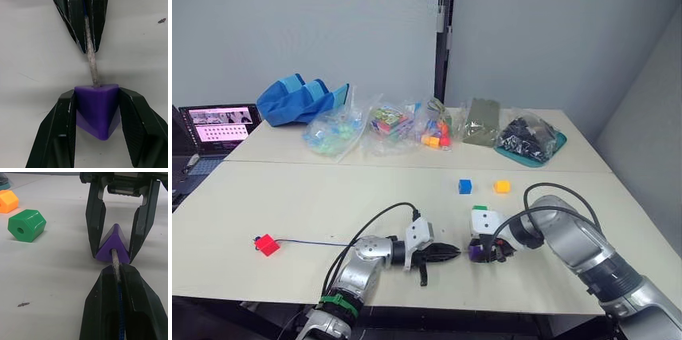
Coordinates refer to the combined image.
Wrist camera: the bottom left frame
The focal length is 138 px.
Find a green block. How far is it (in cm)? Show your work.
Location: (26, 225)
Edge pixels: (14, 236), (39, 212)
Apparent size = √((39 - 14)² + (236 - 212)²) = 35 px
Physical size ≈ 3.9 cm
Distance from the camera = focal length · physical size / apparent size = 138 · 3.9 / 35 = 15.4 cm
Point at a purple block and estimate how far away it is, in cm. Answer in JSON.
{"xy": [113, 243], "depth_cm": 11.6}
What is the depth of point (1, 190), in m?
0.221
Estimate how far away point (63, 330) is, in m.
0.085
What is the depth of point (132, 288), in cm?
6.9
